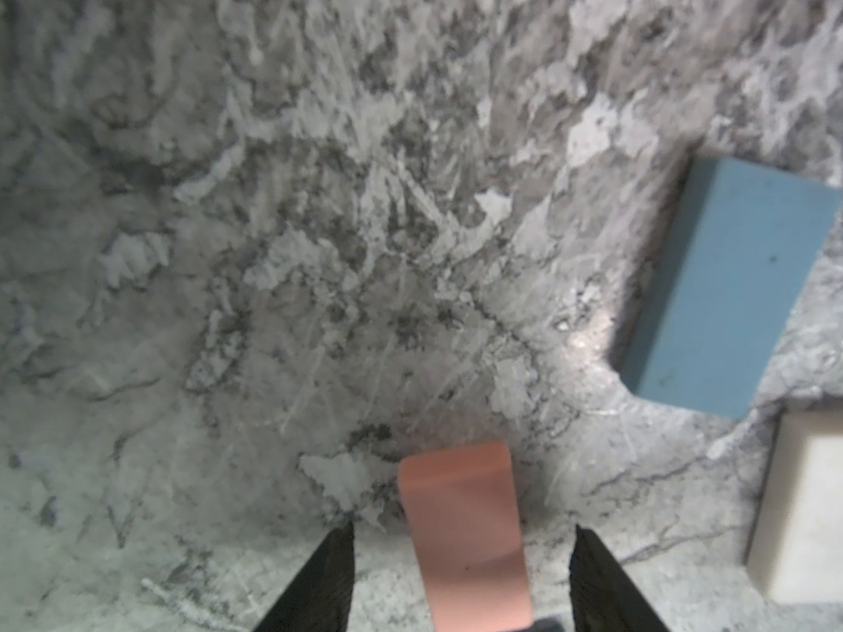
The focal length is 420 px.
Moving sideways, through which edge could the blue eraser at 727,290 leave the frame after the shorter trip: left or right?
A) right
B) left
-> A)
Would a small pan to the left move the white eraser at 825,508 closer to the edge of the picture?
A) no
B) yes
-> B)
In an upside-down mirrored copy of this picture, flipped only top to bottom, which half holds the blue eraser at 727,290: left or right?
A) left
B) right
-> B)
To push the white eraser at 825,508 away from the gripper, which side of it should your hand go on, left or right, as seen from the camera?
A) right
B) left
-> B)
